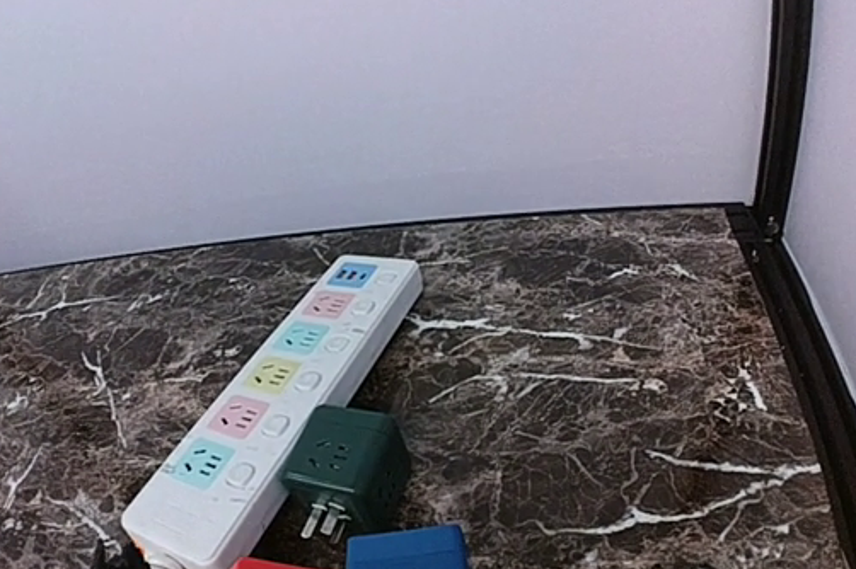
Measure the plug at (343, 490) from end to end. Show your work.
Physical size: about 7.7 cm
Edge pixels: (338, 538), (354, 409)
Size in the image = sqrt((354 - 338)^2 + (538 - 409)^2) = 130 px
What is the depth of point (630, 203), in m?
0.57
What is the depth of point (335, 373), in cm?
38.7
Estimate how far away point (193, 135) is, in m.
0.58
